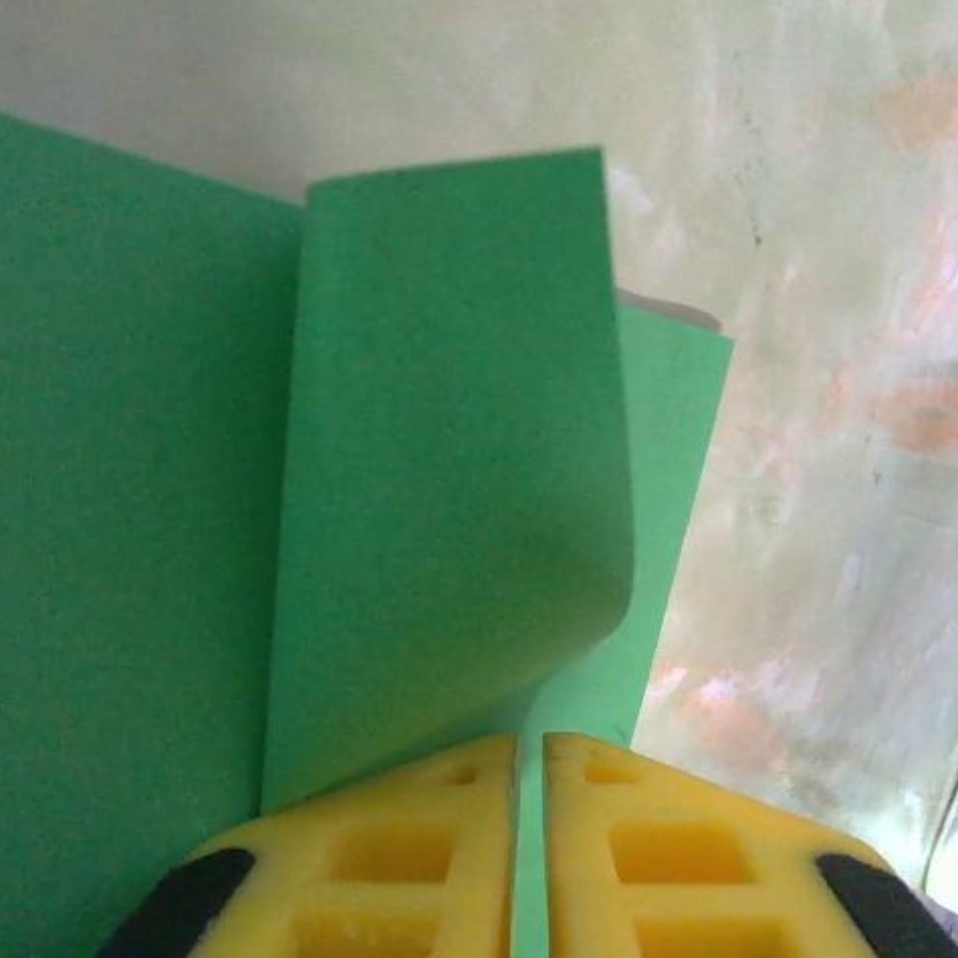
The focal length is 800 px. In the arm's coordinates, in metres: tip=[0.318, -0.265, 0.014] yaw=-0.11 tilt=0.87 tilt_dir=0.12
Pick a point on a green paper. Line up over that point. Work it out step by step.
Green paper: pixel (454, 559)
Spot straight below the gripper: (529, 721)
Error right in the picture ≈ -0.017 m
Error up in the picture ≈ 0.030 m
Picture right, in the arm's axes = (cos(yaw), sin(yaw)) = (cos(-0.11), sin(-0.11)) = (0.994, -0.110)
Picture up, in the arm's axes = (-sin(yaw), cos(yaw)) = (0.110, 0.994)
Move = error right × picture right + error up × picture up = -0.017 × (0.994, -0.110) + 0.030 × (0.110, 0.994) = (-0.014, 0.032) m
Goal = tip + move = (0.318, -0.265) + (-0.014, 0.032) = (0.304, -0.233) m
Distance to move = √((-0.014)² + 0.032²) = 0.035 m
Lined up before moving (within 0.02 m)? 0.035 ≥ 0.02, so no
